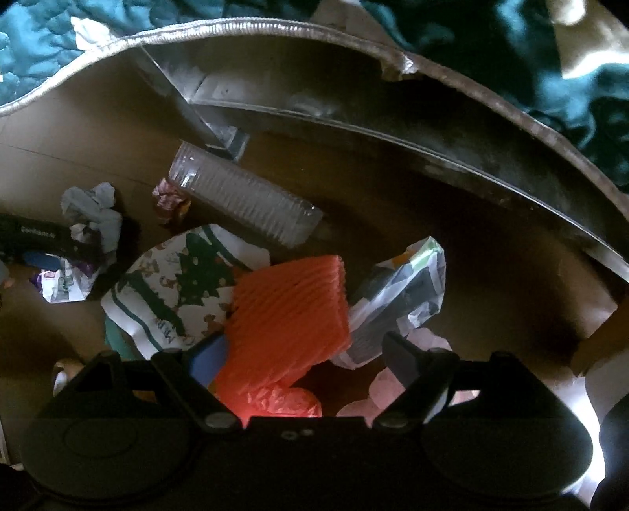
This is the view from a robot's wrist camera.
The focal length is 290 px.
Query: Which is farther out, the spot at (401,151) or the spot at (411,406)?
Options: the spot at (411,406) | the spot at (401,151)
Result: the spot at (401,151)
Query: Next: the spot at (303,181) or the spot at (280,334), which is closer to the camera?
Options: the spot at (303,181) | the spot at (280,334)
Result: the spot at (280,334)
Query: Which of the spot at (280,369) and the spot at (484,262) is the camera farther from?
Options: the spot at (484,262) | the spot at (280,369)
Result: the spot at (484,262)
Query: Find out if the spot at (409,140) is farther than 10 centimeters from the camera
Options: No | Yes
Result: Yes
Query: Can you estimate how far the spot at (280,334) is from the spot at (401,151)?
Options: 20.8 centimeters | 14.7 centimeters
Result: 14.7 centimeters
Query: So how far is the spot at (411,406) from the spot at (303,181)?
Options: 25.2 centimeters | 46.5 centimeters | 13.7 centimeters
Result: 25.2 centimeters
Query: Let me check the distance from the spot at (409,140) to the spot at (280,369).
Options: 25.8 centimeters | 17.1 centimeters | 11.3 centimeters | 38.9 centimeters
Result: 17.1 centimeters
